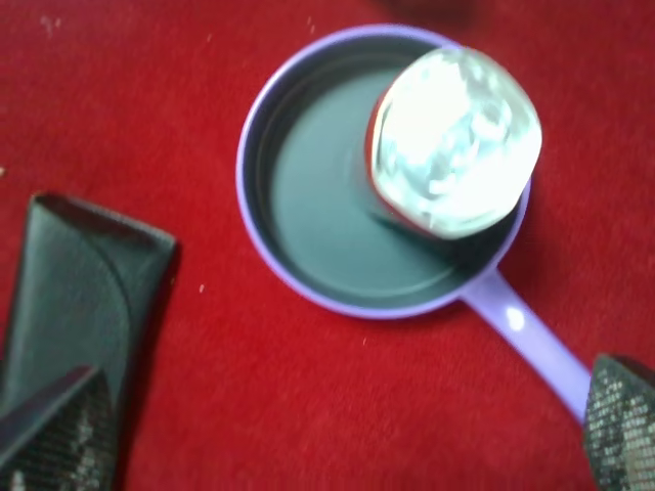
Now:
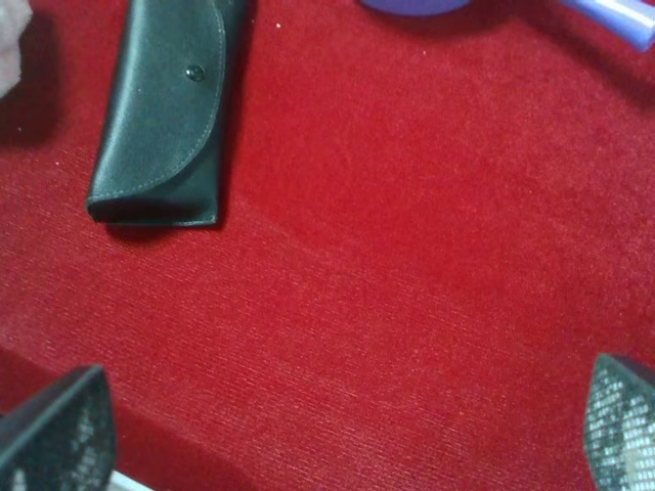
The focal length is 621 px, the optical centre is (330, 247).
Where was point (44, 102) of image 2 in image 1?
out of view
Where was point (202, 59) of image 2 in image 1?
[96, 366]
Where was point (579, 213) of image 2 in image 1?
out of view
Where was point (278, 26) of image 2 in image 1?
[202, 288]
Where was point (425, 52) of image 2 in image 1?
[363, 345]
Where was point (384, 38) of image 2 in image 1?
[319, 322]
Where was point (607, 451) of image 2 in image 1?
on the gripper
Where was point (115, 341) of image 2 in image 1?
out of view
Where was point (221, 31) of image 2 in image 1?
[123, 328]
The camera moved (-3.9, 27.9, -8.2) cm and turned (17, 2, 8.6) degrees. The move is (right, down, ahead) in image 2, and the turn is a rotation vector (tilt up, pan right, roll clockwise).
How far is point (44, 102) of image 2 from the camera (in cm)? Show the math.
Match in image 1: out of view, so can't triangulate
Depth ≈ 38.8 cm
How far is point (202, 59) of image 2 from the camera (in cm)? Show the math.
Match in image 1: (96, 366)
Lens distortion: small
With the camera's turn undone = (96, 366) rotated by (-17, -2, -8.6) degrees = (79, 620)
Shift in y = 620 − 59 = 561 px
Pixels from centre = 620 − 247 = 373 px
Depth = (focal length × move down − pixels from centre × move ahead) / shift = (621 × 27.9 − 373 × (-8.2)) / 561 = (17325.9 − (-3058.6)) / 561 = 20384.5 / 561 = 36.3 cm
